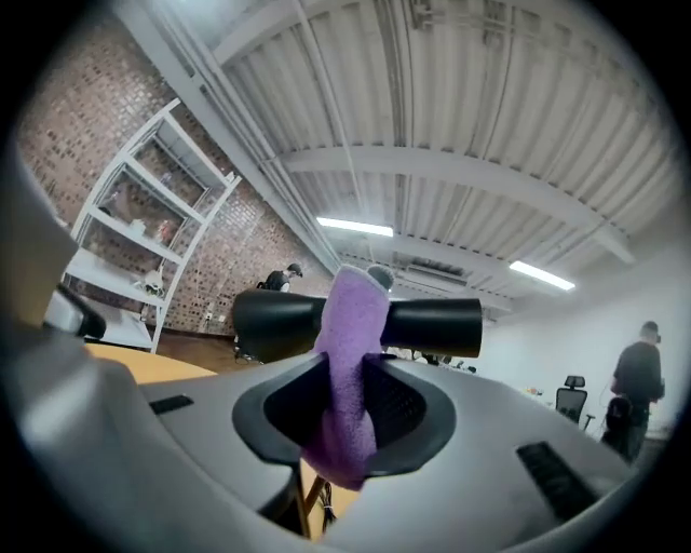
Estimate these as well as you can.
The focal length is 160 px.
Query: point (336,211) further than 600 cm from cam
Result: no
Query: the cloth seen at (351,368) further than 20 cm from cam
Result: no
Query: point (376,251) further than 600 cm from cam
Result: no
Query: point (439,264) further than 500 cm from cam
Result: no
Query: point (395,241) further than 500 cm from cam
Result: no
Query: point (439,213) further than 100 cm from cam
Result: yes
